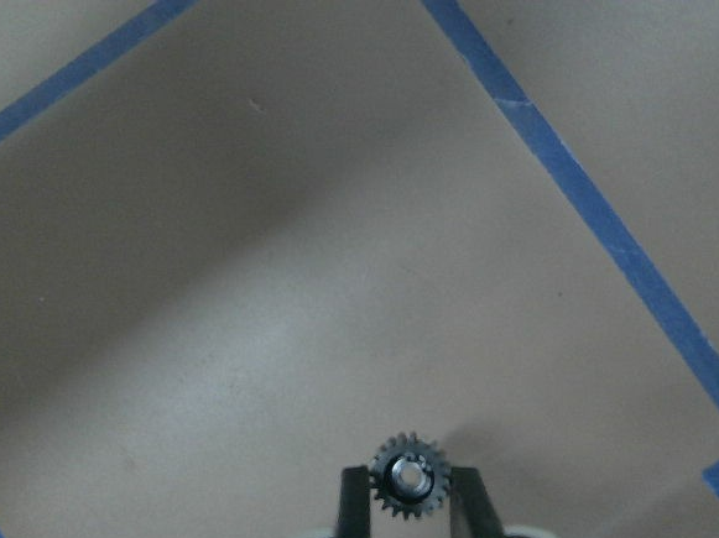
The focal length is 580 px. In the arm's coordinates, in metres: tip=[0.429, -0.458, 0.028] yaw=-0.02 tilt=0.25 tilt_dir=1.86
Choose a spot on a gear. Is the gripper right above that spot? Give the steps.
Gear: pixel (410, 470)
Going straight down, the gripper lands at: (409, 503)
Error right in the image ≈ 0.001 m
Error up in the image ≈ 0.010 m
Image right, in the arm's axes = (cos(yaw), sin(yaw)) = (cos(-0.02), sin(-0.02)) = (1.000, -0.020)
Image up, in the arm's axes = (-sin(yaw), cos(yaw)) = (0.020, 1.000)
Move = error right × image right + error up × image up = 0.001 × (1.000, -0.020) + 0.010 × (0.020, 1.000) = (0.001, 0.010) m
Target = tip + move = (0.429, -0.458) + (0.001, 0.010) = (0.430, -0.448) m
Length of the move = √(0.001² + 0.010²) = 0.010 m
Lined up (within 0.02 m)? 0.010 < 0.02, so yes
